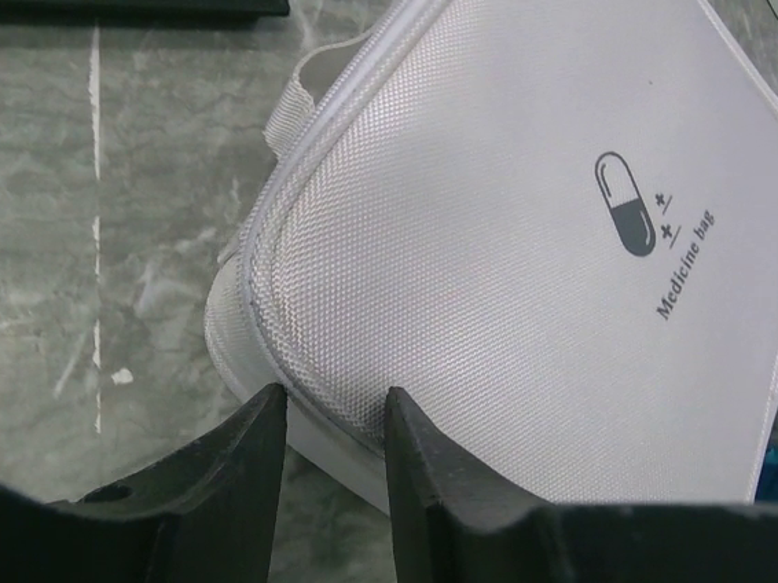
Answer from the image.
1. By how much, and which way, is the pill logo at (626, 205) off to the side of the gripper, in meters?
0.107 meters right, roughly.
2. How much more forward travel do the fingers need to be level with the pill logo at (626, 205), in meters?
That'd be 0.086 meters.
